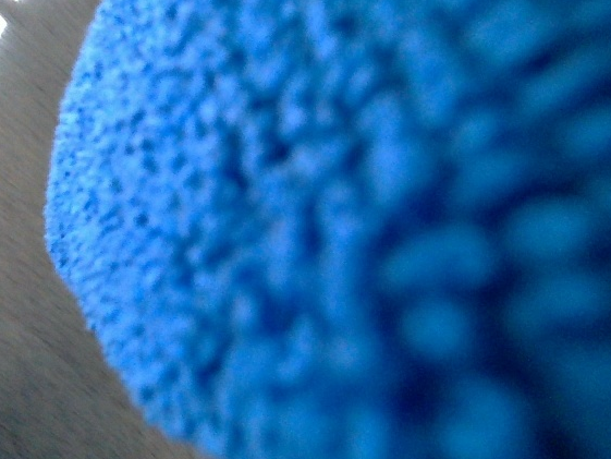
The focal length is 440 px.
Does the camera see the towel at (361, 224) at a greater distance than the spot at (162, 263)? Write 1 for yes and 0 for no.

0

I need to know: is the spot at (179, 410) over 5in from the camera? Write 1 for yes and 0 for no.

0

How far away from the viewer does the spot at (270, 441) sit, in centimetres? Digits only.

7

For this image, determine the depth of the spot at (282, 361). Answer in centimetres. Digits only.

5

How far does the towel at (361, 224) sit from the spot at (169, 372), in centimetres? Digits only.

4

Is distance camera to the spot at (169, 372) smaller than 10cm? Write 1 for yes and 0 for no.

1

